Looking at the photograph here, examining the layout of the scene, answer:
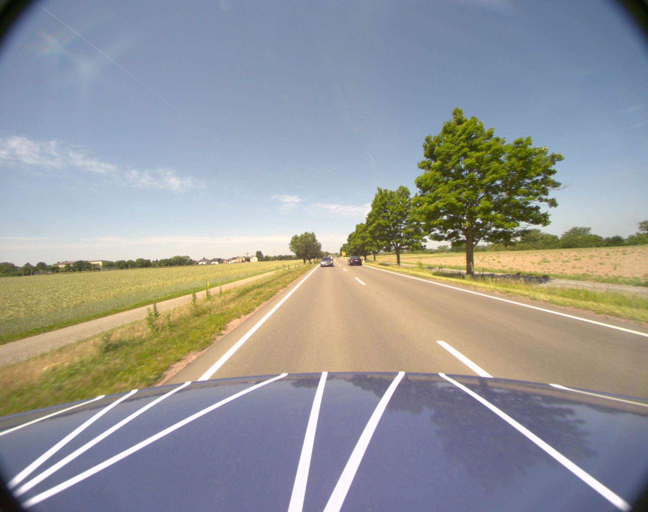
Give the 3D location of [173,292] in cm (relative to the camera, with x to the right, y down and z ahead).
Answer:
(-1197, 264, 1790)

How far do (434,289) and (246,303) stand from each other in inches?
326

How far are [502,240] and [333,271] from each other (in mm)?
14862

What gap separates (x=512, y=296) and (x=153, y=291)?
20.8m

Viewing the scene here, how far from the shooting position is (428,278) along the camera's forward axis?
1512 centimetres

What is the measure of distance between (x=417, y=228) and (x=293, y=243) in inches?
1235

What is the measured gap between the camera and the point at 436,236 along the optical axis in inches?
647

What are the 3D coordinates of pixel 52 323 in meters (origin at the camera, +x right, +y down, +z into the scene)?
(-12.15, 2.91, 10.16)

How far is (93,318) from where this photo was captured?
1127 centimetres

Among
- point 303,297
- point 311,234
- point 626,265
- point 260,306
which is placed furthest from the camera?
point 311,234

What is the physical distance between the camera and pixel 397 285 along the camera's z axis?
12.0 m

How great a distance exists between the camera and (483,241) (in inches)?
566

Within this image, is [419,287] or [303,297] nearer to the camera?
[303,297]

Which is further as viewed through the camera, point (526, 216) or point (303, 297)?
point (526, 216)

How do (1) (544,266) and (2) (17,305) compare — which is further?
(1) (544,266)

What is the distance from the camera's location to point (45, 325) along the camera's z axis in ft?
32.0

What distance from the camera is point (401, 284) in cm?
1258

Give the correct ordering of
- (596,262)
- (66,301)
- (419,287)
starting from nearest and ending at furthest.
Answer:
(419,287)
(66,301)
(596,262)

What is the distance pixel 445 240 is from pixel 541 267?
18.0m

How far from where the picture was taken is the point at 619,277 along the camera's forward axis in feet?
51.2

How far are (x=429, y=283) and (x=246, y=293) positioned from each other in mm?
9635

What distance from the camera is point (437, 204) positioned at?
1316 cm

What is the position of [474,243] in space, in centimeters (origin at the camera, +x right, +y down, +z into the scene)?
(975, -96, 1490)
